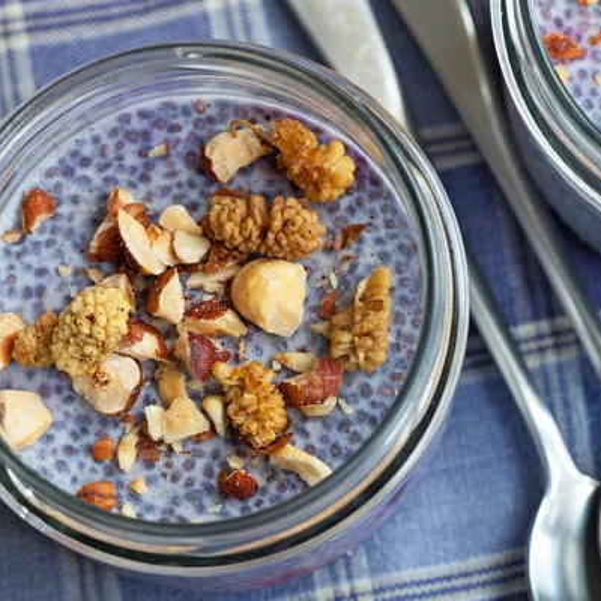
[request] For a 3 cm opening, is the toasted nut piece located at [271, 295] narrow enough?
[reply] yes
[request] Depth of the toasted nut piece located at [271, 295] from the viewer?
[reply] 32.3 cm
